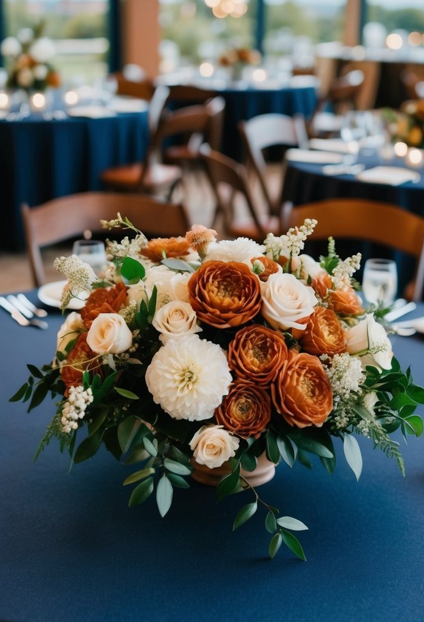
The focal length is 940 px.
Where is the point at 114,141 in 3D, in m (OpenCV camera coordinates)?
(-0.62, -1.09, 6.03)

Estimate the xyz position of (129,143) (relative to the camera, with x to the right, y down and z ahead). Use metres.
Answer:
(-0.54, -1.11, 6.20)

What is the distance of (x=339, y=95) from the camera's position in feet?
24.6

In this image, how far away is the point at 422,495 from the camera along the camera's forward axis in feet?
4.83

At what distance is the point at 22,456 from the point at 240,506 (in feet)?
1.29

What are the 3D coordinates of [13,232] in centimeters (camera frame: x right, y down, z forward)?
(-124, -49, 591)

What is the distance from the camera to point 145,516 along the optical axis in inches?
55.0

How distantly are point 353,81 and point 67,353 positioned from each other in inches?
274

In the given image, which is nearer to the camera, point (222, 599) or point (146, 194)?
point (222, 599)

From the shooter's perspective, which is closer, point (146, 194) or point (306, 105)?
point (146, 194)

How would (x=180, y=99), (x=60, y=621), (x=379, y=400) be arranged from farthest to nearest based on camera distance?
(x=180, y=99)
(x=379, y=400)
(x=60, y=621)

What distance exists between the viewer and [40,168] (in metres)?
5.74

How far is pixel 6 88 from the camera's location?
19.8 ft

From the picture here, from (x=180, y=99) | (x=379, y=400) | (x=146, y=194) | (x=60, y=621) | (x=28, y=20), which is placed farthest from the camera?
(x=28, y=20)

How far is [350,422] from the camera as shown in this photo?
4.29 feet

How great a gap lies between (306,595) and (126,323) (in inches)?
17.2

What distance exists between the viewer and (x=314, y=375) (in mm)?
1272

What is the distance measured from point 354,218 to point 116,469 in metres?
1.64

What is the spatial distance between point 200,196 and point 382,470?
240 inches

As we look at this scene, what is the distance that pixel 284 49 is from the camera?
418 inches

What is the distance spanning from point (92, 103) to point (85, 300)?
518 centimetres

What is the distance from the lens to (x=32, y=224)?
9.00 feet

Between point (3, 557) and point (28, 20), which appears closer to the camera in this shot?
point (3, 557)
